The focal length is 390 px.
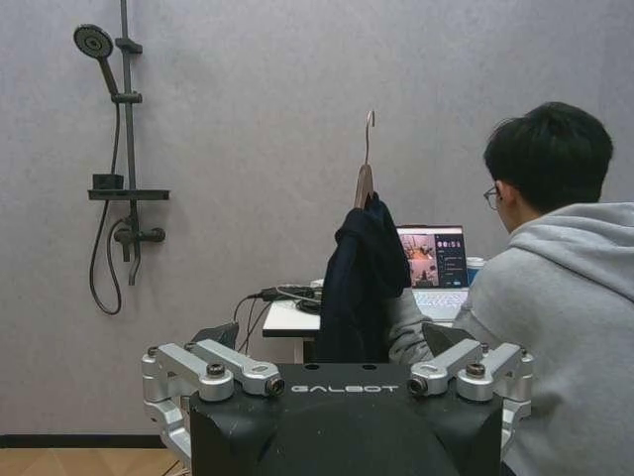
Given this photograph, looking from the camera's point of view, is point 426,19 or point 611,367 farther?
point 426,19

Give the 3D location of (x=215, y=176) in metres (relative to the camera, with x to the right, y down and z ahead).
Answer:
(-0.390, -0.263, 1.555)

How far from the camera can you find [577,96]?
150.2 centimetres

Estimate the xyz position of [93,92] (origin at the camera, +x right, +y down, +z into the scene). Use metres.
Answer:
(-0.865, -0.587, 1.516)

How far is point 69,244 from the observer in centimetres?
159.4

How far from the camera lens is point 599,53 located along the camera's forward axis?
1479 millimetres

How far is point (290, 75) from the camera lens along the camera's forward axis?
4.930 ft

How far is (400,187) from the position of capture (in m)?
1.556

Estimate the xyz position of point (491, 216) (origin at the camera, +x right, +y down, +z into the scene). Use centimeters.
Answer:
(72.0, -10.0, 155.3)

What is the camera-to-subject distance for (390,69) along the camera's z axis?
4.911 ft

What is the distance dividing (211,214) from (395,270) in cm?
111.4

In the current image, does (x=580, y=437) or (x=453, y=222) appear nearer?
(x=580, y=437)

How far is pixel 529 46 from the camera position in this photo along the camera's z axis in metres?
1.480

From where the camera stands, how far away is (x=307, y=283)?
1608 millimetres

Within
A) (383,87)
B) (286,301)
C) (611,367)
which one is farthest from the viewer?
(383,87)

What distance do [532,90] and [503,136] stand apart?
3.365ft

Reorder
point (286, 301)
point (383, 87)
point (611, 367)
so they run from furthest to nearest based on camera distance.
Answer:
point (383, 87), point (286, 301), point (611, 367)

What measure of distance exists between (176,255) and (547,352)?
1.386m

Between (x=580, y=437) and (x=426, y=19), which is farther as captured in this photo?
(x=426, y=19)

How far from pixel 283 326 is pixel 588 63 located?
1527 mm

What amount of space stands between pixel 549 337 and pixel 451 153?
44.74 inches

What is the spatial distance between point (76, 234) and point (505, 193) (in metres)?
1.592

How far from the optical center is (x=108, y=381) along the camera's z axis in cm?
167.0
